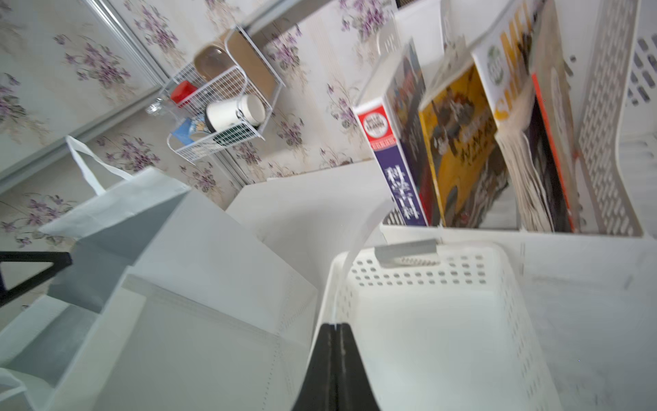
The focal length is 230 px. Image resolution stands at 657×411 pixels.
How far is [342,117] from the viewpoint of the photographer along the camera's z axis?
25.14 inches

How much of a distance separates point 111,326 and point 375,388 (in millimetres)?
271

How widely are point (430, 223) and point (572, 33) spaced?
302 millimetres

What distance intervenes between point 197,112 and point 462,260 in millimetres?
701

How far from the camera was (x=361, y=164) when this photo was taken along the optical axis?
25.33 inches

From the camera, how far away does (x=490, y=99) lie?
0.624 ft

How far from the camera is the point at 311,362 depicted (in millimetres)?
74

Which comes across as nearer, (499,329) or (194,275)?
(194,275)

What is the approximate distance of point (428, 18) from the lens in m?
0.340

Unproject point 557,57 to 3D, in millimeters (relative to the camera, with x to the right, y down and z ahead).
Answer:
(269, -163, 273)

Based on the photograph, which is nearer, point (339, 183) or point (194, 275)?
point (194, 275)

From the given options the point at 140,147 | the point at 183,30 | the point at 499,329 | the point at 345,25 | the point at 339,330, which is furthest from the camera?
the point at 140,147

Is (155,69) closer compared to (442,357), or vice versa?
(442,357)

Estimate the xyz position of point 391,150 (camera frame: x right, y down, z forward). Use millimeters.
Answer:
(64, -53, 244)

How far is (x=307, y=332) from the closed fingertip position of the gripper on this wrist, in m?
0.272

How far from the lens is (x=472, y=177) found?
11.74 inches

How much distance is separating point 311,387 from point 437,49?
0.442m

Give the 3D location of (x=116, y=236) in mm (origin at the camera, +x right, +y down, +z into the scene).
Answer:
(-265, 38, 284)

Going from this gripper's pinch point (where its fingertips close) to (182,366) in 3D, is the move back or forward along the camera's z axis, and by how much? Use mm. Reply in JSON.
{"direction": "forward", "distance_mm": 93}

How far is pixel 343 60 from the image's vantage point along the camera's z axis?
0.549m

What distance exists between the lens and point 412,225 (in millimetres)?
308

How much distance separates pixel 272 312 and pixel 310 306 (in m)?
0.085

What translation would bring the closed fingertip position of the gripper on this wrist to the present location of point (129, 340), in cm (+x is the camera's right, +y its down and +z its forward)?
(-14.3, 4.0, 6.7)

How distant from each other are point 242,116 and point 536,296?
1.899 feet

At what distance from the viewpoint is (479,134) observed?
27.8 centimetres

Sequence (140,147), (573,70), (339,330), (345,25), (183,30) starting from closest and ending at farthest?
(339,330), (573,70), (345,25), (183,30), (140,147)

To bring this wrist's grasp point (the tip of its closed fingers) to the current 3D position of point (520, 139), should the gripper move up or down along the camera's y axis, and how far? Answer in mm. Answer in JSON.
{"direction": "up", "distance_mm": 99}
